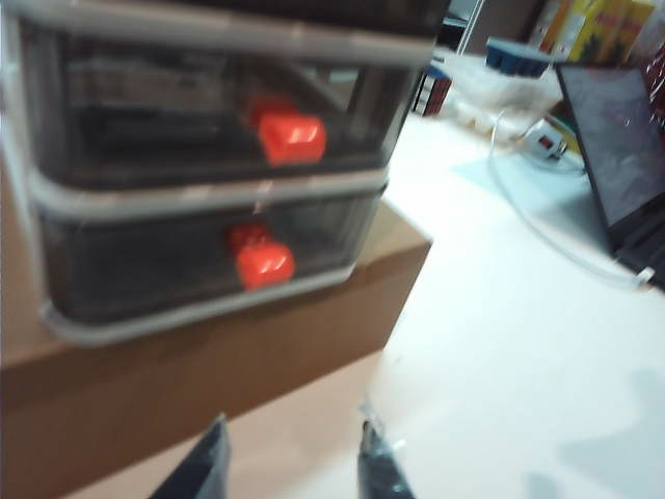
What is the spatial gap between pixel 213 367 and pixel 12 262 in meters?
0.090

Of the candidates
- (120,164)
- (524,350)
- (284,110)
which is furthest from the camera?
(524,350)

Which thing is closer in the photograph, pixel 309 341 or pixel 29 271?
pixel 29 271

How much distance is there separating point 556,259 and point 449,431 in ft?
0.906

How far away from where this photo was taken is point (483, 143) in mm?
713

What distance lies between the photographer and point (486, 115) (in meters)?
0.725

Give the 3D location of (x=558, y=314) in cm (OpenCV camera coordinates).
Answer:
(18.6, 5.5, 40.7)

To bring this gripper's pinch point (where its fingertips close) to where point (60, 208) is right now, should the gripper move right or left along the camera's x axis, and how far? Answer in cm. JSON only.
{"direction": "left", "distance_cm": 6.8}

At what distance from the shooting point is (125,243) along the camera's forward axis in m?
0.149

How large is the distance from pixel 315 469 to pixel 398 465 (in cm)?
4.6

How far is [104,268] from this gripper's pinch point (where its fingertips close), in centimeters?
9.1

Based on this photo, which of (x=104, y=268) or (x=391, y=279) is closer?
(x=104, y=268)

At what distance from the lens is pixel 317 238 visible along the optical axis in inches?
8.38

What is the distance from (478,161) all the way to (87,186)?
0.590 m

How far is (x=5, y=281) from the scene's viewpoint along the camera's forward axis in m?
0.170

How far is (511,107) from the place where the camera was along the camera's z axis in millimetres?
735

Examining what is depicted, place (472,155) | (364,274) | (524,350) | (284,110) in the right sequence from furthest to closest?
(472,155)
(524,350)
(364,274)
(284,110)

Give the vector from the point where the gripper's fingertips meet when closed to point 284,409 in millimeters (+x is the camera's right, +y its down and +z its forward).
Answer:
(-23, 51, 169)

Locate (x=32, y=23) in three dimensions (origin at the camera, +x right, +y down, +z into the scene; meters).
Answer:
(-0.070, -0.051, 0.106)

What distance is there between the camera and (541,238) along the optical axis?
20.26 inches

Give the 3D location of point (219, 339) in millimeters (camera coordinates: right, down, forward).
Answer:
(-53, 39, 206)

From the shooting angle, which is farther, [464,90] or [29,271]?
[464,90]

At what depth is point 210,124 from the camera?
14.9 centimetres

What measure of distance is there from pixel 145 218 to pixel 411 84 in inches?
4.45

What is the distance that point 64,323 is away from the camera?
0.155 metres

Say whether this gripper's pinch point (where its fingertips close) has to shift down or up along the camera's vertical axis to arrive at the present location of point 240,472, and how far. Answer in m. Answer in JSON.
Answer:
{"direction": "down", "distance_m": 0.070}

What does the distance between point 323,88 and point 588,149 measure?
0.470m
